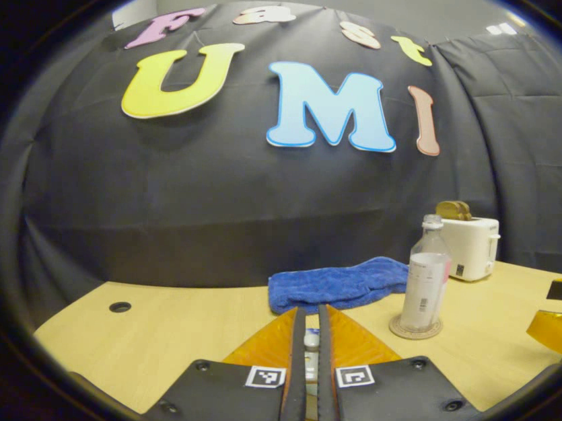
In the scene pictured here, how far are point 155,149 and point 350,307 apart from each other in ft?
2.015

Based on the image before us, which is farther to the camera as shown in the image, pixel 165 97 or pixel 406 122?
pixel 406 122

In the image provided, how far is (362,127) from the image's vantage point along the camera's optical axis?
1.771 feet

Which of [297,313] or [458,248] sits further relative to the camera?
[458,248]

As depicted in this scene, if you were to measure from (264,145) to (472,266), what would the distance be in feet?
2.035

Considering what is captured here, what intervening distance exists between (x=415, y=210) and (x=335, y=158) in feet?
1.084

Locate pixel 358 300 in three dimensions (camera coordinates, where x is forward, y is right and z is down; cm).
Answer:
(38.8, 15.5, 21.4)

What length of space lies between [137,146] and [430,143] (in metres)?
0.912

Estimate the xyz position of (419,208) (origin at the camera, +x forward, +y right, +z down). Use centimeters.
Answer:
(59.0, 44.5, -0.8)

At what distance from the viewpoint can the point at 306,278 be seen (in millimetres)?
501

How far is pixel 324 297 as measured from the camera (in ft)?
1.278

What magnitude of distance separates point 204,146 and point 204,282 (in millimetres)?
388

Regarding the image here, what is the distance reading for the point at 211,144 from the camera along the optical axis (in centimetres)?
48.8

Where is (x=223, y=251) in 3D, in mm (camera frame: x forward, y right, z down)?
(507, -144, 112)

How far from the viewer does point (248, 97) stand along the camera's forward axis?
49.8 cm

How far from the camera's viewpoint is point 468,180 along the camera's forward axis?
61.3 centimetres

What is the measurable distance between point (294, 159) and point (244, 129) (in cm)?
15.3

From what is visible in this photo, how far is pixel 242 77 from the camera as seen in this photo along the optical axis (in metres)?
0.494

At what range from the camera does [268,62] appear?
50.4 centimetres

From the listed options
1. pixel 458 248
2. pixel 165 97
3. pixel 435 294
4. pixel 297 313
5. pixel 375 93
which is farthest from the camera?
pixel 375 93

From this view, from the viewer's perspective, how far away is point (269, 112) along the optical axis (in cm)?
50.7

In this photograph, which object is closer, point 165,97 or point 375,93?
point 165,97

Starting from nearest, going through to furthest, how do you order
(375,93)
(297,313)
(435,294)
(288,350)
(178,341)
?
(288,350) → (297,313) → (435,294) → (178,341) → (375,93)
